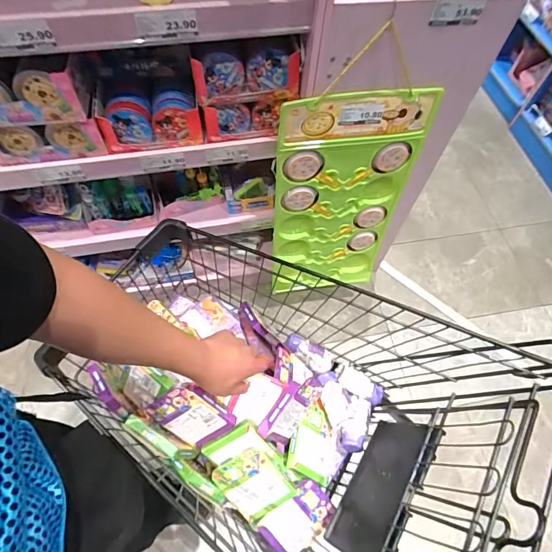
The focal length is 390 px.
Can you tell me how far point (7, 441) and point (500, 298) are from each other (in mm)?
1447

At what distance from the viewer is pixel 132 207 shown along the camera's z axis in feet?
3.390

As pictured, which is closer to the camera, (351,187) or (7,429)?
(7,429)

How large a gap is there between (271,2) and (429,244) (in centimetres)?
108.9

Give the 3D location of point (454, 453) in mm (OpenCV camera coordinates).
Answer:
(381, 378, 830)

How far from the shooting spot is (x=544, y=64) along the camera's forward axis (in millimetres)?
1557

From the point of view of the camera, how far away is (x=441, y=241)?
57.76 inches

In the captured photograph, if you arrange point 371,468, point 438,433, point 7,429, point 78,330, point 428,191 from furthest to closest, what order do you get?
point 428,191 → point 371,468 → point 438,433 → point 78,330 → point 7,429

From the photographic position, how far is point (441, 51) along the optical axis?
0.680 metres

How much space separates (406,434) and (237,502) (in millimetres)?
324

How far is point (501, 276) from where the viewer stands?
4.569ft

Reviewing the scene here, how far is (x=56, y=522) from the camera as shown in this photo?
1.124ft

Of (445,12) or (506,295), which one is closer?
(445,12)

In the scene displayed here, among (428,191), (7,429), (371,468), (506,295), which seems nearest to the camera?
(7,429)

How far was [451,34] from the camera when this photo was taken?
653 mm

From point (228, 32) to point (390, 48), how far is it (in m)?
0.271

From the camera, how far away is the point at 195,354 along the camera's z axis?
1.630ft

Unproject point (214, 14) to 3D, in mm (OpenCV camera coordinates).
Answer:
(-93, -394, 587)

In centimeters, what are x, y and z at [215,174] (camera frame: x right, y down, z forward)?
(-15.7, -26.2, 100.5)

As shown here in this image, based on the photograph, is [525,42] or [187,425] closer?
[187,425]

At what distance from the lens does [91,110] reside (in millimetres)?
739

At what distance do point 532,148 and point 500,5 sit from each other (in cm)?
117.0

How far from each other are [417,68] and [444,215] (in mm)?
909
